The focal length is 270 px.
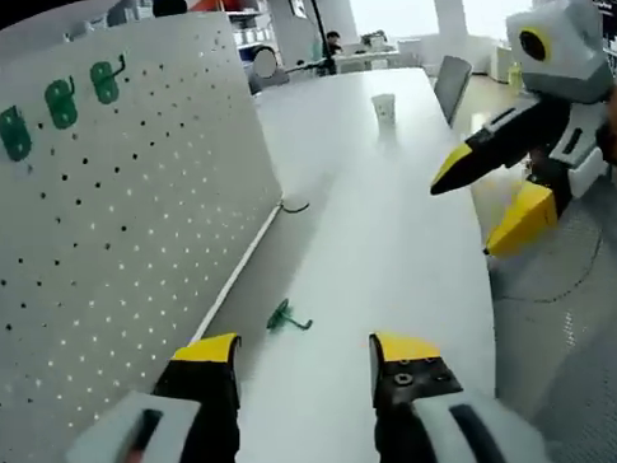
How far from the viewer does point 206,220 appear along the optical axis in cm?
33.0

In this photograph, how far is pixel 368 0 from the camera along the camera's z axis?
12.174 ft

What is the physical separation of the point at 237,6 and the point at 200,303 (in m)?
4.975

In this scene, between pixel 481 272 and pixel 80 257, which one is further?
pixel 481 272

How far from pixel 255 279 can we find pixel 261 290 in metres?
0.026

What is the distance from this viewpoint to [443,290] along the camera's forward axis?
29.4cm

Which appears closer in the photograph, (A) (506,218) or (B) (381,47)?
(A) (506,218)

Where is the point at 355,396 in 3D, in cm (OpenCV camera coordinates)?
(4.7, 16.3, 22.8)

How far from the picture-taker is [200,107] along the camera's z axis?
0.295 metres

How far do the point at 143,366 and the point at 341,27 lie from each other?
585.9cm

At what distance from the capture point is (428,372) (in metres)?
0.072

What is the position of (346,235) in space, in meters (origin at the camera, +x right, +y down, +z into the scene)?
(0.058, 0.007, 0.410)

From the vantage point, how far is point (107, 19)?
4.549ft

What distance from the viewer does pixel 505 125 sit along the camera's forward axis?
14.9 centimetres

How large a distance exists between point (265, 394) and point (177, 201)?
23.5cm

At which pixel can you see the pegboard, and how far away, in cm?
[107, 243], 20.0 cm

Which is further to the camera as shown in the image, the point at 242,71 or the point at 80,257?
the point at 242,71

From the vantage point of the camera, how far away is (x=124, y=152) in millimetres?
207
